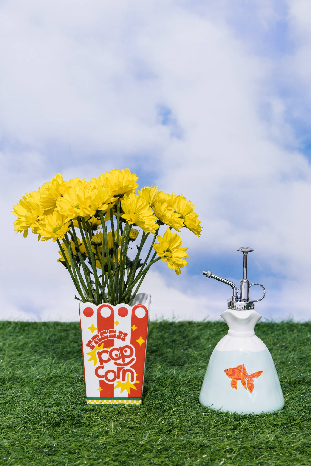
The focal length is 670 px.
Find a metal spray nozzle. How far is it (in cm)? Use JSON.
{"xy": [244, 287], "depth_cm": 96.8}
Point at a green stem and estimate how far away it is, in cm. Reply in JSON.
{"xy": [117, 252], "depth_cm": 96.3}
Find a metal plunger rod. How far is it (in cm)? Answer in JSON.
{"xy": [245, 265], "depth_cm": 97.2}
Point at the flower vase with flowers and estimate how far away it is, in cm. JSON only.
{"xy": [109, 265], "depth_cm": 95.5}
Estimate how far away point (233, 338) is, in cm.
96.3
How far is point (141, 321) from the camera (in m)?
0.961
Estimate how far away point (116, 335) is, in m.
0.965
